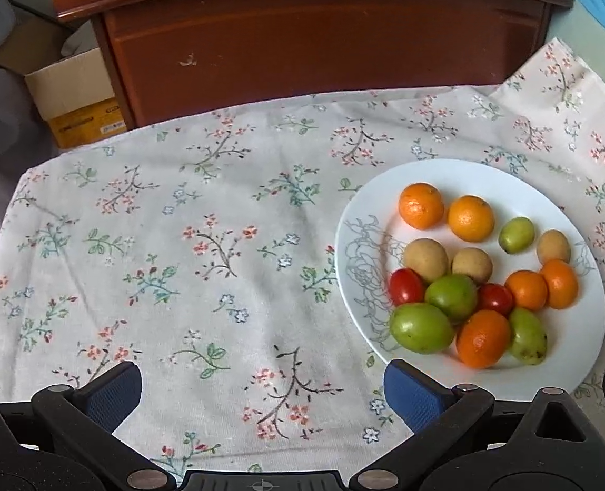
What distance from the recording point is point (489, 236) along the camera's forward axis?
0.27 metres

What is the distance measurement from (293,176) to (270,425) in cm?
19.2

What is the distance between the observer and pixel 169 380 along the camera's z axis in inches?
8.24

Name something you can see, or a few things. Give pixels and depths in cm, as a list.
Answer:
- floral tablecloth (210, 233): 27.8 cm
- cardboard box (73, 91): 40.0 cm
- dark wooden cabinet (316, 23): 30.3 cm
- white plate (479, 176): 29.8 cm

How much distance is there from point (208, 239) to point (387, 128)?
0.19 meters

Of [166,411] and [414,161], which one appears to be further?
[414,161]

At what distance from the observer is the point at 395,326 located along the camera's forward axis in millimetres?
199

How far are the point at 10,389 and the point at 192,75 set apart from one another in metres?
0.29

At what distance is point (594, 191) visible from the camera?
30.4 cm

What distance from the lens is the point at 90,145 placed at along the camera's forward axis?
13.52 inches

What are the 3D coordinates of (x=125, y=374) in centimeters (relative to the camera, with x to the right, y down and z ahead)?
(-6.1, 4.4, 12.1)

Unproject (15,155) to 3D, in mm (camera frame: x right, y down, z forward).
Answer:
(-376, -128, 412)

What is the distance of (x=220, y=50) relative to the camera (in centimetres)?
30.5

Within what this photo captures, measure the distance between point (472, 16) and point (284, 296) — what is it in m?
0.32

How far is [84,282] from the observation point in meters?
0.25

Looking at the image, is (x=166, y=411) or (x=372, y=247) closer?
(x=166, y=411)

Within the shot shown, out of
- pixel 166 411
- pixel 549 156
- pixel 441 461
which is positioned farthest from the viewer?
pixel 549 156

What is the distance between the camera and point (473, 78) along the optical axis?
0.38 m
